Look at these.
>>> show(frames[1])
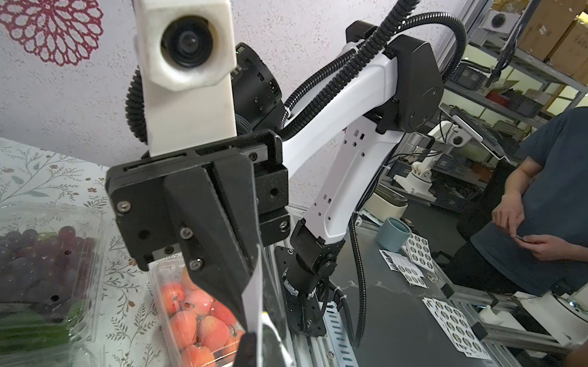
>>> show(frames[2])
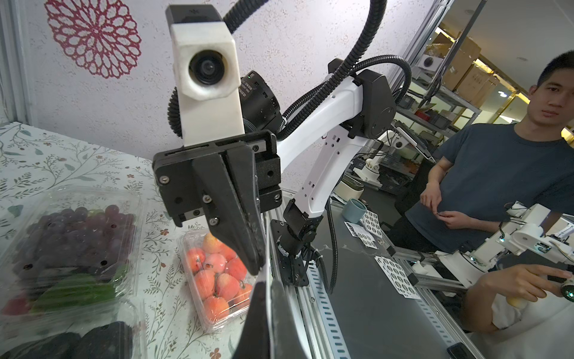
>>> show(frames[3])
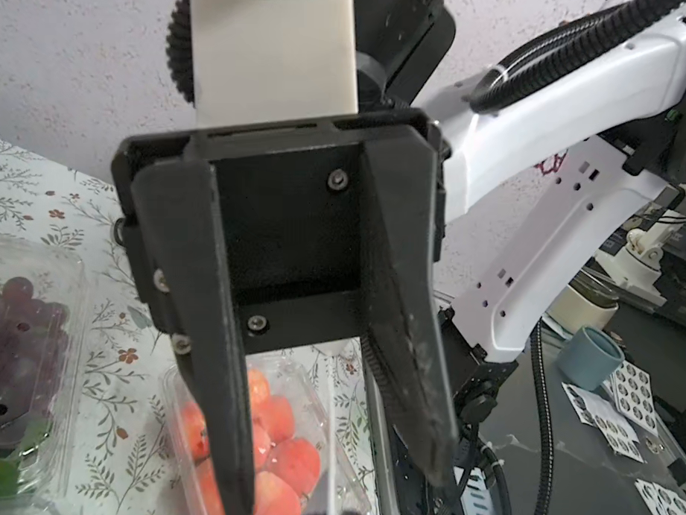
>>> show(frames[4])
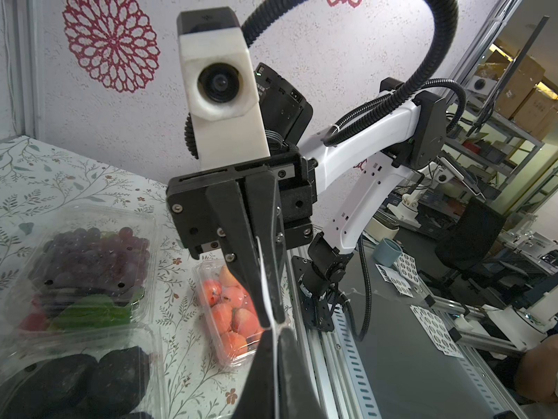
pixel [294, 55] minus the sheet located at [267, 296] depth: 48.3 cm.
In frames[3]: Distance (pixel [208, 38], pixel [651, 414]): 96.0 cm.
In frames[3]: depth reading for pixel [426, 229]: 13.1 cm.
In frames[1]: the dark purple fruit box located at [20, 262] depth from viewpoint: 27.9 cm.
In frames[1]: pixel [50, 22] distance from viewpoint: 51.2 cm.
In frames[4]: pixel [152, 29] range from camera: 55.2 cm.
